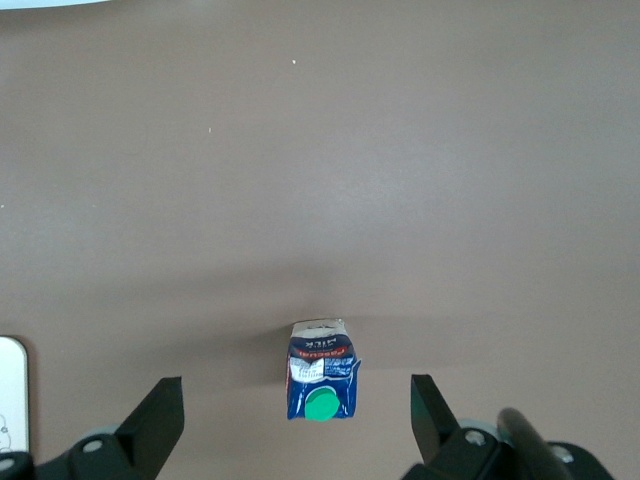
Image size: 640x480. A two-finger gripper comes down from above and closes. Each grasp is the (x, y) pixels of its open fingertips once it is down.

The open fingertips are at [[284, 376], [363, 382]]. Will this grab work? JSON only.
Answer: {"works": true}

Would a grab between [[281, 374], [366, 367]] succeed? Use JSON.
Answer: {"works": true}

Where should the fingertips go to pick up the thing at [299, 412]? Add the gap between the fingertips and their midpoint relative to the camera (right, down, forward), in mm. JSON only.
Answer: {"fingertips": [[279, 384], [366, 380]], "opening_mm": 90, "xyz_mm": [1, 146, 401]}

